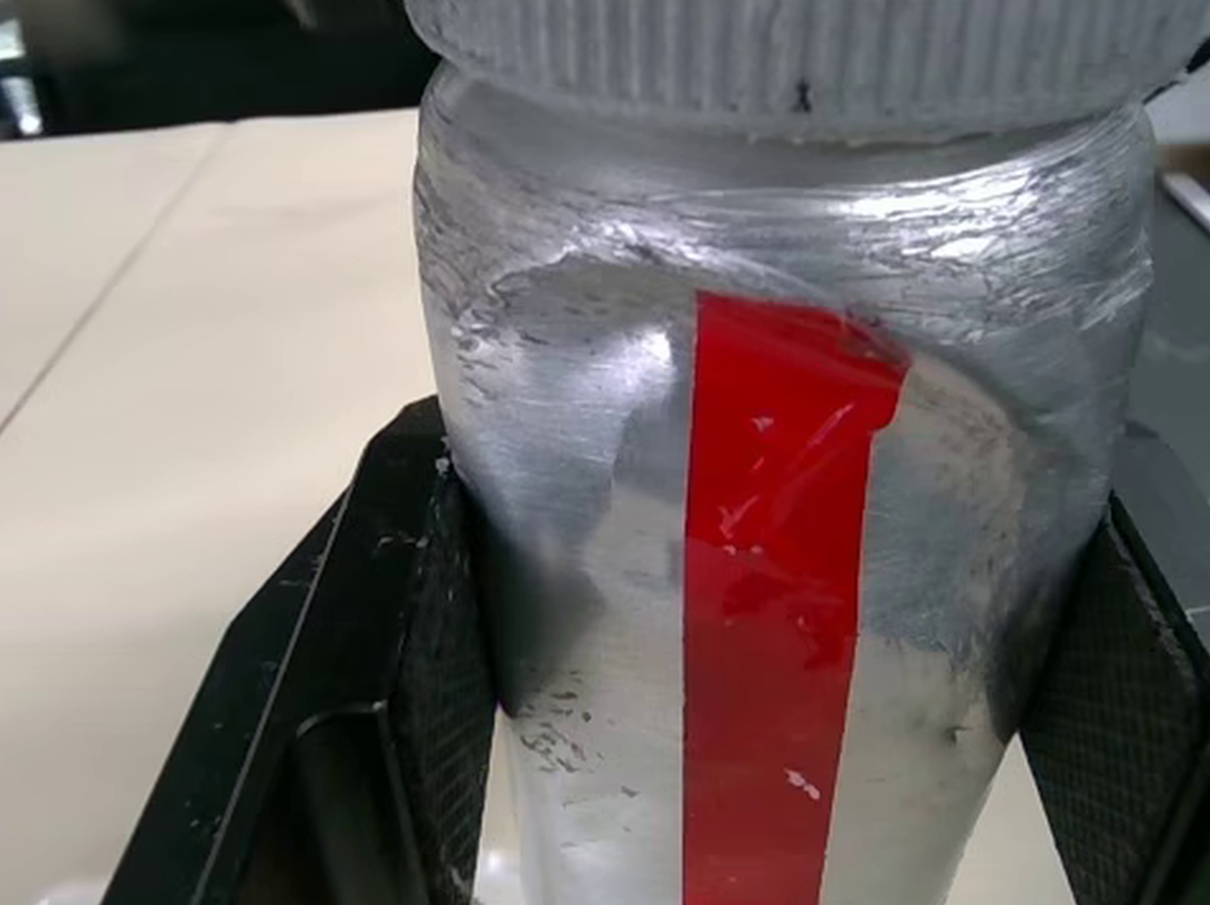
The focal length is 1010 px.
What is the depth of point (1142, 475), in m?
0.071
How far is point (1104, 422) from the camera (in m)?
0.064
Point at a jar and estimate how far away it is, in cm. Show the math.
Location: (782, 558)
Edges: (435, 365), (1130, 365)
Size in the image = 1130 - 435 = 695 px
True size ≈ 4.6 cm
Depth = focal length · true size / size in the image = 1010 · 4.6 / 695 = 6.7 cm
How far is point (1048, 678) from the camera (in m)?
0.077
